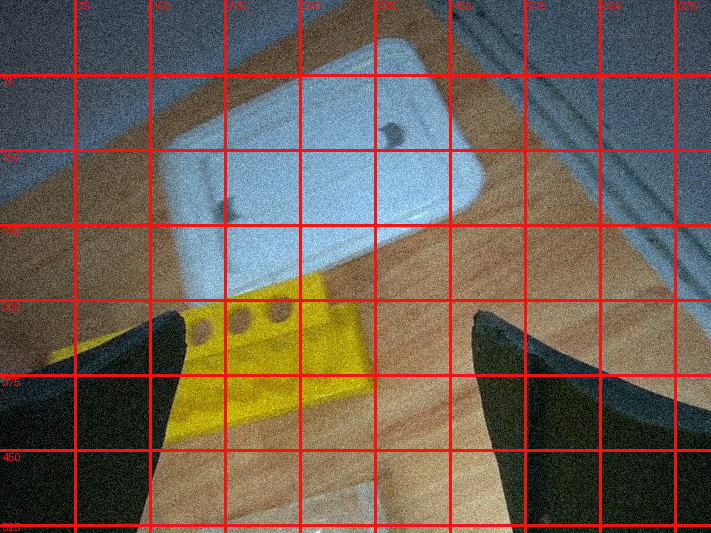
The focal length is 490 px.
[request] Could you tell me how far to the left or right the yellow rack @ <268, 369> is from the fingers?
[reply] Left 58 mm
